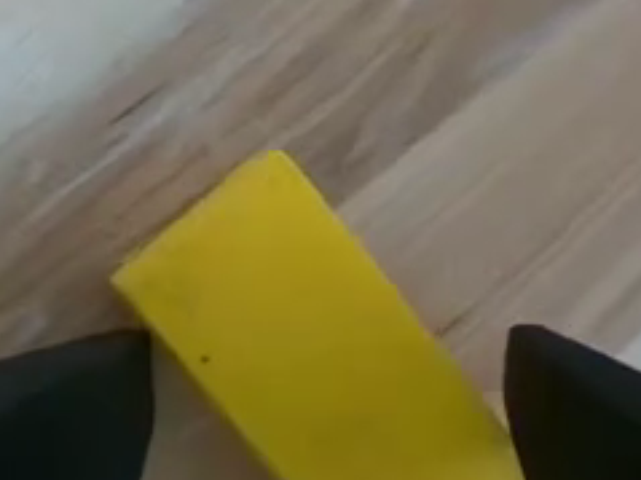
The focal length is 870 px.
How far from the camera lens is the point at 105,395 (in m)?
0.09

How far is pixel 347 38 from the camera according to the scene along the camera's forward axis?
4.26 inches

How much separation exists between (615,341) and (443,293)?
26 millimetres

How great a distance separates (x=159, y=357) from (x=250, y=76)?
36 millimetres

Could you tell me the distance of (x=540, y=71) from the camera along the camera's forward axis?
0.12m

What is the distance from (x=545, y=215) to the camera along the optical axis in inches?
4.64

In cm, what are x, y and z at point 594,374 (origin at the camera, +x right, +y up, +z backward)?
(2.7, -1.4, -9.1)

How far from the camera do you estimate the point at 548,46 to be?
0.12 metres

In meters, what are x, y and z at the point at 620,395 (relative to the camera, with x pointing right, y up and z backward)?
(0.028, -0.015, -0.086)

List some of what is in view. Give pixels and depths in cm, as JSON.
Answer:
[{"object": "yellow bar block", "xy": [347, 408], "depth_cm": 10.1}]

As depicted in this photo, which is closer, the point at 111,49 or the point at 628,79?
the point at 111,49

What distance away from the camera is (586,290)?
120 millimetres

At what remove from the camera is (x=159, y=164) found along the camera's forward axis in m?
0.10

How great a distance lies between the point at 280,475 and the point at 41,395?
0.111 ft

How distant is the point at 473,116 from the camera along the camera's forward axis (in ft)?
0.37

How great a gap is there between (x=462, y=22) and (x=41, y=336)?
0.07m

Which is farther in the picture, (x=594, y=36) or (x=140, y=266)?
(x=594, y=36)
